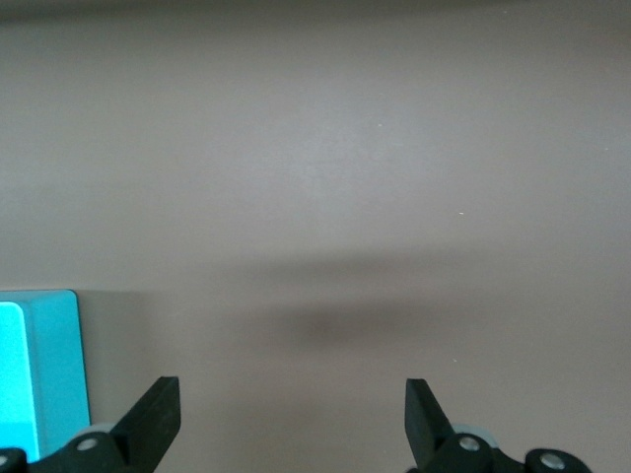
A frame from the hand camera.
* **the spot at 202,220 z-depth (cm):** 51.2
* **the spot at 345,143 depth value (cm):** 49.0
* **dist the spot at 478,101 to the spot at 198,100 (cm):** 35.7
